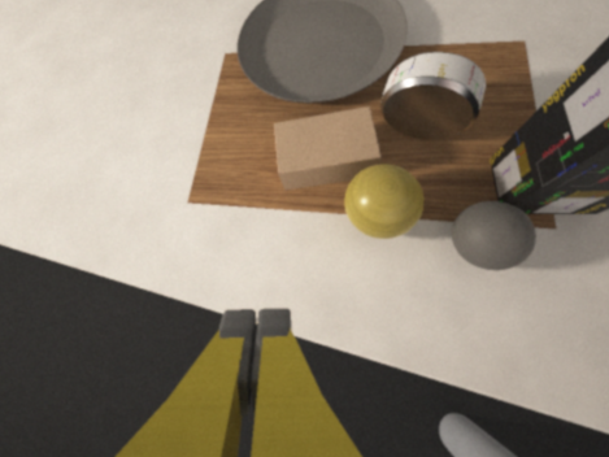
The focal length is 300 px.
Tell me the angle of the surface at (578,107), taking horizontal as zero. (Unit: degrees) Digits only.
90

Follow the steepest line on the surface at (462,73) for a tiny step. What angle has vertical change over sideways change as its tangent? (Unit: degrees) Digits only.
22

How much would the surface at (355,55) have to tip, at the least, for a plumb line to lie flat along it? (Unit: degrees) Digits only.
90

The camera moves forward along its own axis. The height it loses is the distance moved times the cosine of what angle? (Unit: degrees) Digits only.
17

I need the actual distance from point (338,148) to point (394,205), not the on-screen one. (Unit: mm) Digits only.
82

